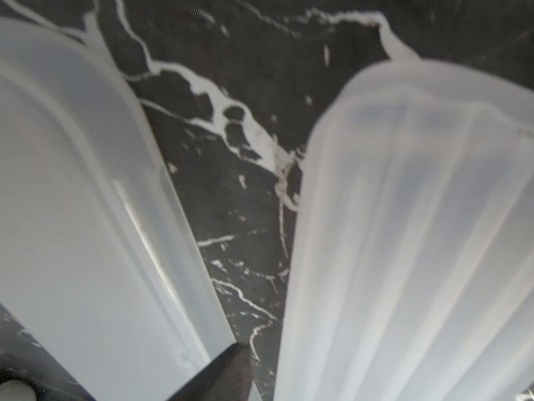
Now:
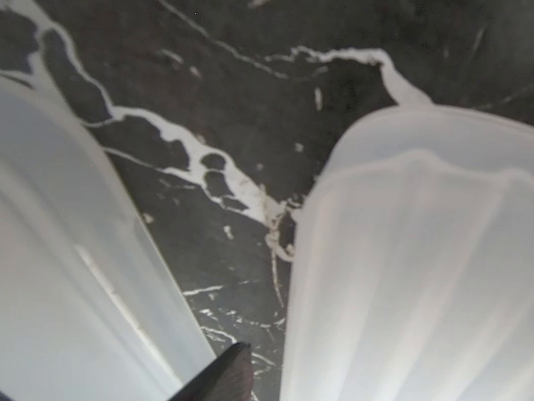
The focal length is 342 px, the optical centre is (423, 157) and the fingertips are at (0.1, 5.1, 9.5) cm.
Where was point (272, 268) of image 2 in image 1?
[279, 217]
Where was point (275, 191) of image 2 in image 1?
[286, 141]
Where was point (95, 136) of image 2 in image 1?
[133, 89]
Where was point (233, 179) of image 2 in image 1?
[250, 130]
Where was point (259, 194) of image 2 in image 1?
[272, 144]
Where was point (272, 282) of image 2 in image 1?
[279, 231]
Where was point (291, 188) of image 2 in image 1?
[299, 139]
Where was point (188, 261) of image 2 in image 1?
[205, 211]
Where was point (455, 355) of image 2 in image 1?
[437, 281]
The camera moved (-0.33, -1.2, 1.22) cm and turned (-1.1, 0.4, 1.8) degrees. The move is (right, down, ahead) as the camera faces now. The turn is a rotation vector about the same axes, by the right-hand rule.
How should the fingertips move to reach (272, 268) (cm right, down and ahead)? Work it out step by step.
In image 1: (279, 217)
Lens distortion: small
With the camera's turn undone = (279, 217) rotated by (1.1, -0.4, -1.8) degrees = (279, 215)
Shift in y = 215 − 268 = -53 px
Pixels from centre = 215 − 157 = 58 px
Depth = (focal length × move down − pixels from centre × move ahead) ÷ shift = (342 × (-1.2) − 58 × 1.22) ÷ (-53) = (-410.4 − 70.76) ÷ (-53) = -481.16 ÷ (-53) = 9.1 cm
Right of the camera = (x − centre x) × depth ÷ focal length = (272 − 423) × 9.1 ÷ 342 = -4.0 cm
Down from the camera = (y − centre y) × depth ÷ focal length = (268 − 157) × 9.1 ÷ 342 = 3.0 cm
Offset = (right, down, depth) − fingertips = (-4.0, 3.0, 9.1) − (0.1, 5.1, 9.5) = (-4.1, -2.1, -0.4) cm
Between the fingers? no
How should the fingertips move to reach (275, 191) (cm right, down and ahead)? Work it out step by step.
In image 1: (286, 141)
Lens distortion: small
With the camera's turn undone = (286, 141) rotated by (1.1, -0.4, -1.8) degrees = (283, 139)
Shift in y = 139 − 191 = -52 px
Pixels from centre = 139 − 157 = -18 px
Depth = (focal length × move down − pixels from centre × move ahead) ÷ shift = (342 × (-1.2) − (-18) × 1.22) ÷ (-52) = (-410.4 − (-21.96)) ÷ (-52) = -388.44 ÷ (-52) = 7.5 cm
Right of the camera = (x − centre x) × depth ÷ focal length = (275 − 423) × 7.5 ÷ 342 = -3.2 cm
Down from the camera = (y − centre y) × depth ÷ focal length = (191 − 157) × 7.5 ÷ 342 = 0.7 cm
Offset = (right, down, depth) − fingertips = (-3.2, 0.7, 7.5) − (0.1, 5.1, 9.5) = (-3.3, -4.4, -2.0) cm
Between the fingers? no
